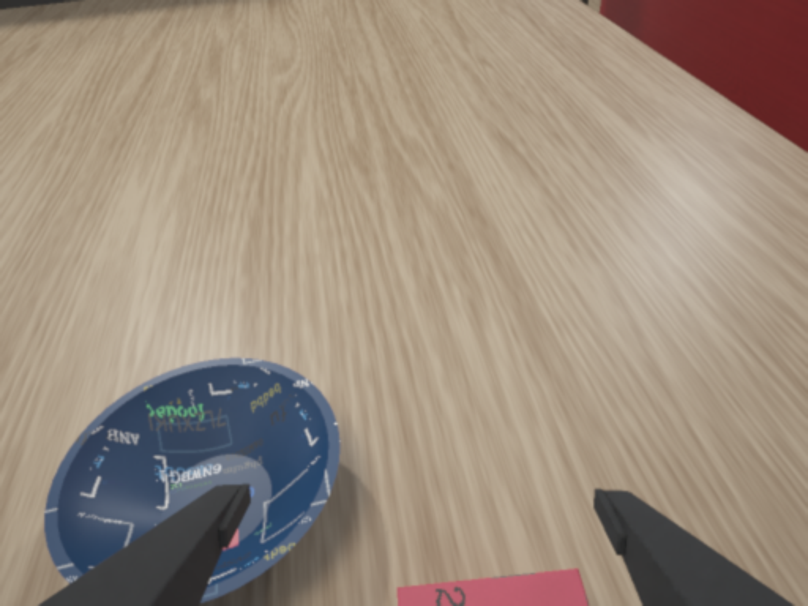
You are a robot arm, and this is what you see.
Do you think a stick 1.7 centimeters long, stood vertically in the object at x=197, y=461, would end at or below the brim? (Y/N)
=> Y.
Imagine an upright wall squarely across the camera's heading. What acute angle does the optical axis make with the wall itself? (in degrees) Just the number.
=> 49
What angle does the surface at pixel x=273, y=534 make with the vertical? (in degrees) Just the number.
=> 45
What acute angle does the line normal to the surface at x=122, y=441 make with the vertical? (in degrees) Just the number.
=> 46
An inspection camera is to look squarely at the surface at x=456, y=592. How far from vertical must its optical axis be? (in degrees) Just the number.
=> 0
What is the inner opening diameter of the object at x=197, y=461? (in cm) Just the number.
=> 10.4
